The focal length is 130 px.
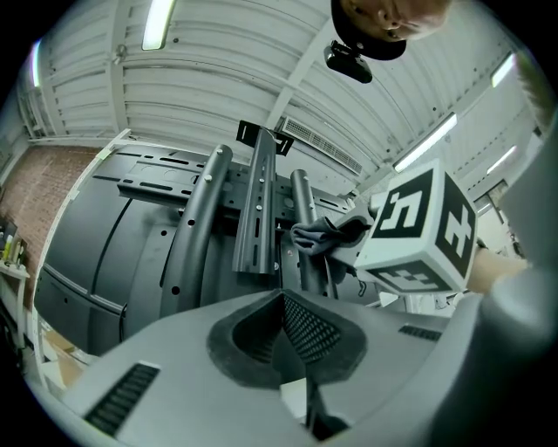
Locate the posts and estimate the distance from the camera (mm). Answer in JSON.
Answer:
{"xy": [257, 210], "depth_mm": 278}

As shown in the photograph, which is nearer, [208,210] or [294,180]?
[208,210]

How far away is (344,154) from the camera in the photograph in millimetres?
1474

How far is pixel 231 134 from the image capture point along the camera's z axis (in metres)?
1.456

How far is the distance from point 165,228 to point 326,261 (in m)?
0.325

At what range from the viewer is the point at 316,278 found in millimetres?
206

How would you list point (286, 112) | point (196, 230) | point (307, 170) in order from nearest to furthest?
1. point (196, 230)
2. point (286, 112)
3. point (307, 170)

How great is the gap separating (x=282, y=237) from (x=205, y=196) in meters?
0.205

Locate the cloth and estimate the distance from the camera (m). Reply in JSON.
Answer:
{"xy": [323, 235], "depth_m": 0.170}

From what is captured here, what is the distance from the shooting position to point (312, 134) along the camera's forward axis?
1.276 meters

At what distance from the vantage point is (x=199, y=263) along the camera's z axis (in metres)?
0.151

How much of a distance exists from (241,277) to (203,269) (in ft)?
0.327

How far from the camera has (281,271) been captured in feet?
0.927

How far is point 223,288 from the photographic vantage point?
219 millimetres

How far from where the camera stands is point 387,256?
2.72 inches

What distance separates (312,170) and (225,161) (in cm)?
158.0

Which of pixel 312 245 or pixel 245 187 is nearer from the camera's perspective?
pixel 312 245

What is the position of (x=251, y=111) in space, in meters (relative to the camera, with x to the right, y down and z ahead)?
(-0.316, -1.297, 1.222)

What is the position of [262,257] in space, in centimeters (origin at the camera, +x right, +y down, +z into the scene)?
(-2.9, 6.1, 22.9)
